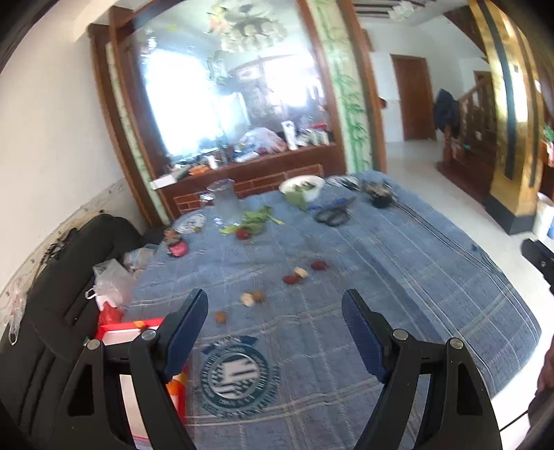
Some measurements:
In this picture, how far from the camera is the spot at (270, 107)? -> About 1.108 m
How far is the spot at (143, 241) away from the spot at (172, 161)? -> About 0.625 m
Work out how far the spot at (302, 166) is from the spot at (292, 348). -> About 1.002 m
